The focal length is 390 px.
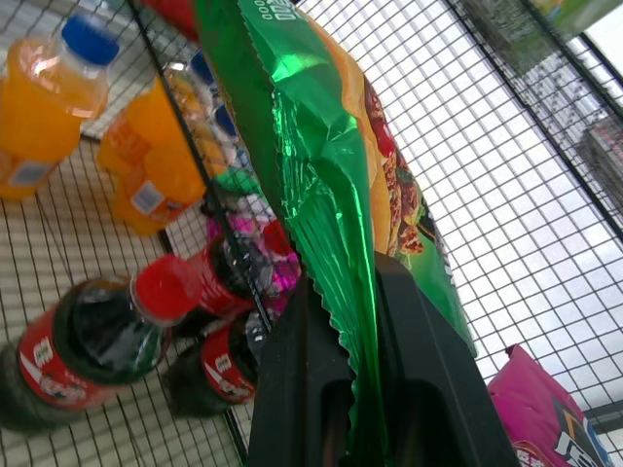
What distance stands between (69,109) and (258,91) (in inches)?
8.47

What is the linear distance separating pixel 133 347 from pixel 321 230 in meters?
0.163

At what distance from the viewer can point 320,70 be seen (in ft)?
0.329

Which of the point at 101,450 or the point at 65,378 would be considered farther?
the point at 101,450

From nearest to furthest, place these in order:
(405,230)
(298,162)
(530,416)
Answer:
(298,162) < (405,230) < (530,416)

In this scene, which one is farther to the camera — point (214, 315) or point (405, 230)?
point (214, 315)

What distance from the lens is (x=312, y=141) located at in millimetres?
82

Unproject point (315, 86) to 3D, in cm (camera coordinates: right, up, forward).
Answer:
(0.2, 3.6, 9.4)

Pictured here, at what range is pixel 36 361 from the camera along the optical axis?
0.628 feet

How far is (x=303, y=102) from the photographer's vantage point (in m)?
0.086

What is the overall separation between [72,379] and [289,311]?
17.7 cm

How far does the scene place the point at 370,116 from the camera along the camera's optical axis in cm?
13.2

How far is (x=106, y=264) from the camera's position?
343 millimetres

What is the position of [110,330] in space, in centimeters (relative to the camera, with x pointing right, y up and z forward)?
(-9.8, -4.9, 18.8)

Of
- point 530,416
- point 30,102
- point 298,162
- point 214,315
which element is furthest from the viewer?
point 214,315

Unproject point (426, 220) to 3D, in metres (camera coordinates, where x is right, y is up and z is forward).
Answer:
(0.047, 0.005, 0.151)

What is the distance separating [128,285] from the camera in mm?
199

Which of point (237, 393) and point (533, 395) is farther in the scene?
point (237, 393)

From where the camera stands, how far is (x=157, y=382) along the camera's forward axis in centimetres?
31.8

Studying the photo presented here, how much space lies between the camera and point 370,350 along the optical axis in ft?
0.211

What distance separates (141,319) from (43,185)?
223 millimetres

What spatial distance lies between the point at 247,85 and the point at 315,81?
0.66 inches

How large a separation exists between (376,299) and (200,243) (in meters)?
0.415
